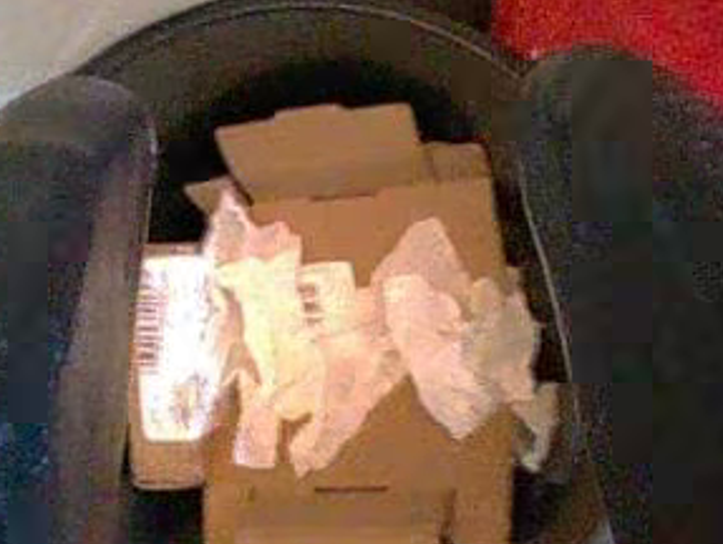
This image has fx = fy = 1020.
From where the picture was taken, point (434, 215) is about 53 cm away.
Of point (699, 328) and point (464, 318), the one sitting further away is point (464, 318).
The camera's distance to point (432, 308) comes out to 52 cm.
